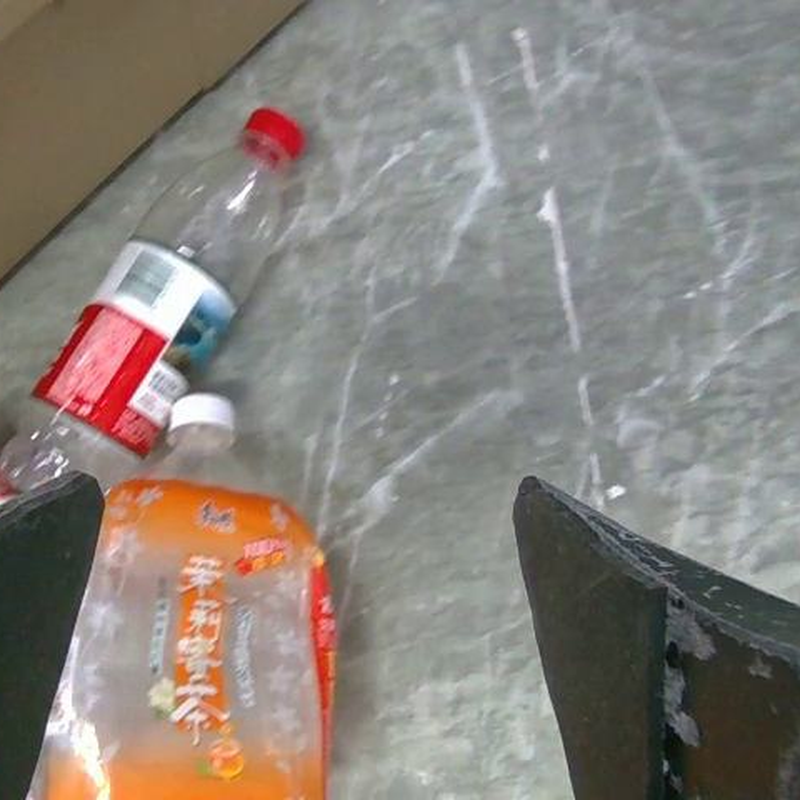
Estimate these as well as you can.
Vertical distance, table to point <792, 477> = 0.000 meters
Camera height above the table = 0.368 meters
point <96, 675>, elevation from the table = 0.099 meters
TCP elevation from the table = 0.220 meters
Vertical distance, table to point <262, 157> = 0.034 meters
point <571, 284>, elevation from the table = 0.000 meters
